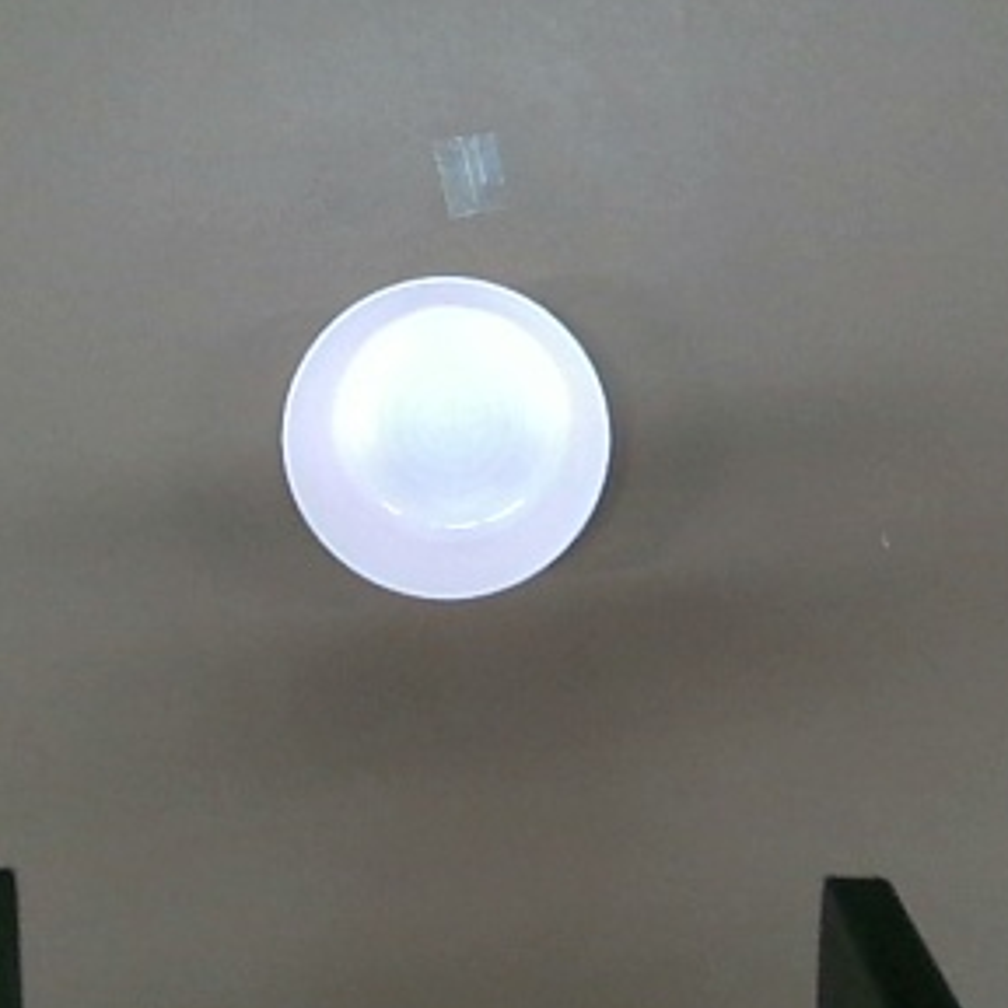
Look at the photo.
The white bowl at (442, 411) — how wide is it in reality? I'd estimate 12.4 cm.
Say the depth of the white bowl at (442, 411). Roughly 53.8 cm from the viewpoint.
